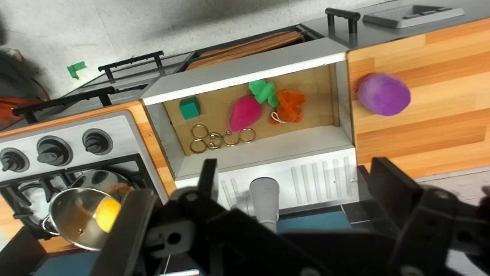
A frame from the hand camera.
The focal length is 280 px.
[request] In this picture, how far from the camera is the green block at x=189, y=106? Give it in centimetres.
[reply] about 52.9 centimetres
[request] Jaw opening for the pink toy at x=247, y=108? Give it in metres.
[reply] about 0.068 metres
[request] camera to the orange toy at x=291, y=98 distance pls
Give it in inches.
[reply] about 20.2 inches
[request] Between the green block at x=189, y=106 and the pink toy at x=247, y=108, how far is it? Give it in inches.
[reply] about 4.3 inches
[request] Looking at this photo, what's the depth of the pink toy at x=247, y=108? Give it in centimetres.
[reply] about 51.9 centimetres
